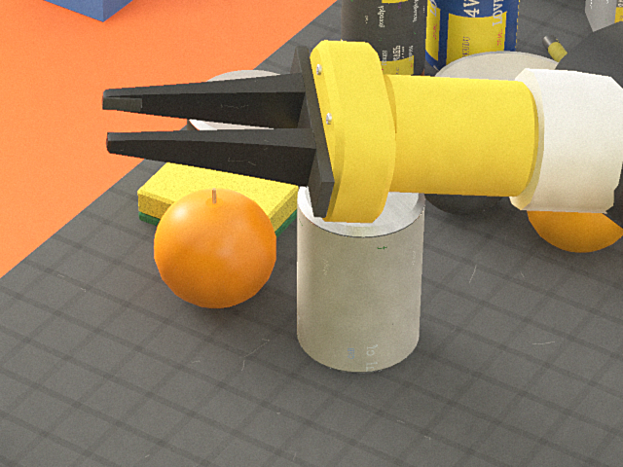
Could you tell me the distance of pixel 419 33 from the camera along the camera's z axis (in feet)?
5.360

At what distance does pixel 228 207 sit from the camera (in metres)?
1.445

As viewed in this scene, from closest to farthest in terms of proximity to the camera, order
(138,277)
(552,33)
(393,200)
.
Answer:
(393,200), (138,277), (552,33)

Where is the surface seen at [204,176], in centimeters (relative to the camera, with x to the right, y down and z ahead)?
(-6.9, -3.7, 154.6)

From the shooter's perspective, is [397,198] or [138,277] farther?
[138,277]

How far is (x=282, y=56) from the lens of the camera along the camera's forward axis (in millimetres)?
1703

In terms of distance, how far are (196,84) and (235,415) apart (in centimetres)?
33.8

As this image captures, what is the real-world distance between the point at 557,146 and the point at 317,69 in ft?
0.381

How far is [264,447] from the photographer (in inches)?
54.23

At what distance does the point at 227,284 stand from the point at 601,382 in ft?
0.757

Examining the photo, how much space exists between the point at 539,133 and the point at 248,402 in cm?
36.1

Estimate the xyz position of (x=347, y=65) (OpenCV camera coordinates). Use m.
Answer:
(0.016, -0.077, 1.105)

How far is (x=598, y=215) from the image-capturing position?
1.484 m

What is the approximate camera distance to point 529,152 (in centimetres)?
110.8

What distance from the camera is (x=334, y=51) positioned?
1.111 metres

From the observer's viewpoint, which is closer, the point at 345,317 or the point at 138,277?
the point at 345,317

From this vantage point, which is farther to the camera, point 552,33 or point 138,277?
point 552,33

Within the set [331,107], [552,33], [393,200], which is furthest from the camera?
[552,33]

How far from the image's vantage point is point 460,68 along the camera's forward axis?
1647mm

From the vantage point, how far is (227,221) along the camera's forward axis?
4.717 ft

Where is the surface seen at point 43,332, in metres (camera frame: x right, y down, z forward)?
(-0.163, 0.060, 1.458)

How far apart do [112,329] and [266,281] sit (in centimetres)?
9.8

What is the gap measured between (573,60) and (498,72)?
514mm
